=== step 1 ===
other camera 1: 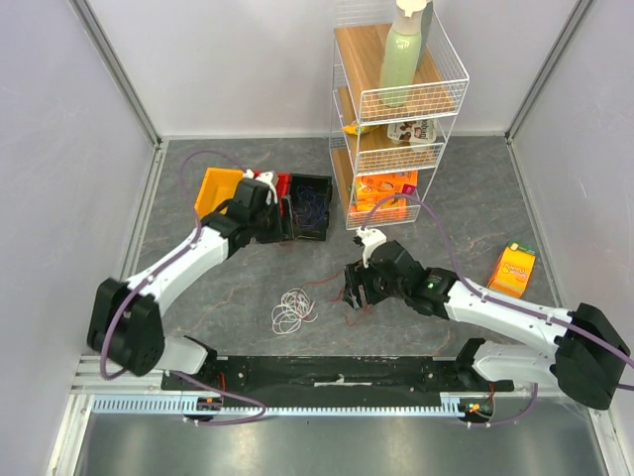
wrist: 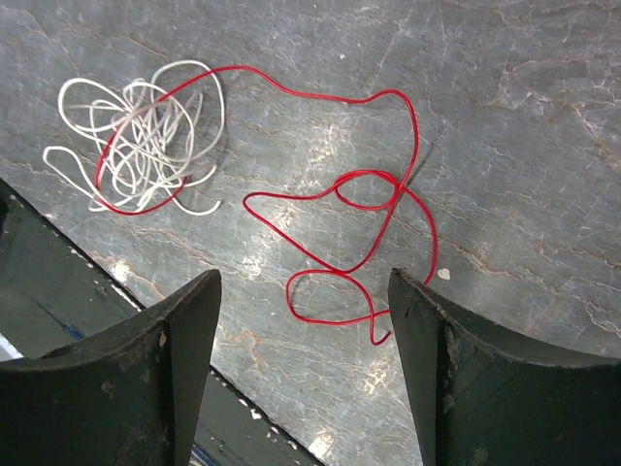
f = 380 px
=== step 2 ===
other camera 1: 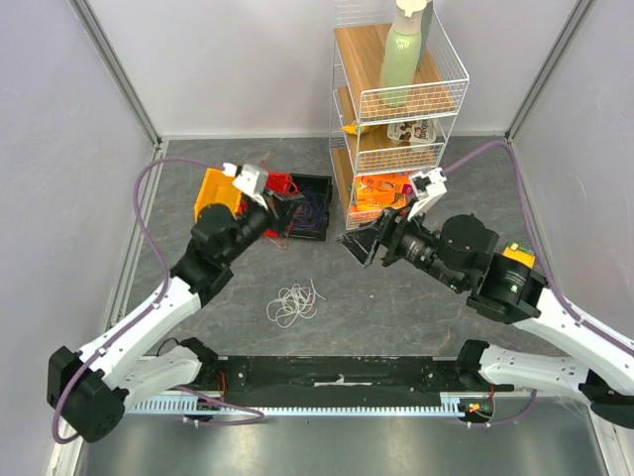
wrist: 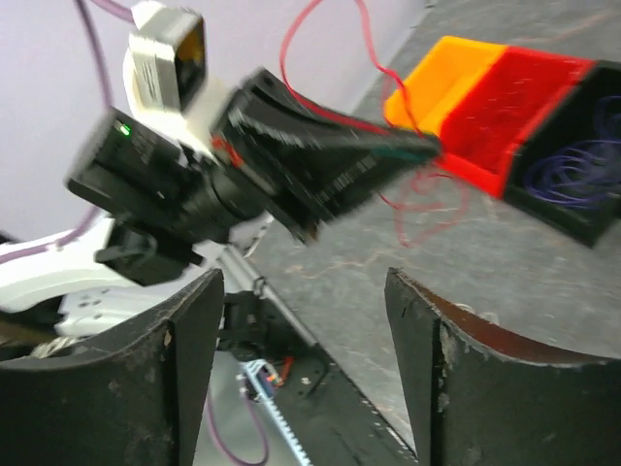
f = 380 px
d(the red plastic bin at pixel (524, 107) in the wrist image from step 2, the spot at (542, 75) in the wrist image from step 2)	6 centimeters.
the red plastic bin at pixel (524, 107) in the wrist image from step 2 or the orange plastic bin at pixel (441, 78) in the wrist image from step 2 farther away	The orange plastic bin.
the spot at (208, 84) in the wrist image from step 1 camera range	24 centimeters.
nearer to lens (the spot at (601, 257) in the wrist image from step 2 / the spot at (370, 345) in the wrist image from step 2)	The spot at (601, 257) in the wrist image from step 2.
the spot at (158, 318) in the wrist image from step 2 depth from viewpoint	10 centimeters.
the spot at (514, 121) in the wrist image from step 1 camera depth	19 centimeters.
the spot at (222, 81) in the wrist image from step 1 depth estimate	24 centimeters.
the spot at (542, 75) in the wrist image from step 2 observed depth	49 centimeters.
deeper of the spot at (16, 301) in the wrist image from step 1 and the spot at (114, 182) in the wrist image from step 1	The spot at (16, 301) in the wrist image from step 1.
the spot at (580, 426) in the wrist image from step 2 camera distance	5 centimeters.
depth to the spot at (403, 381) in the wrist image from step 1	23 centimeters.
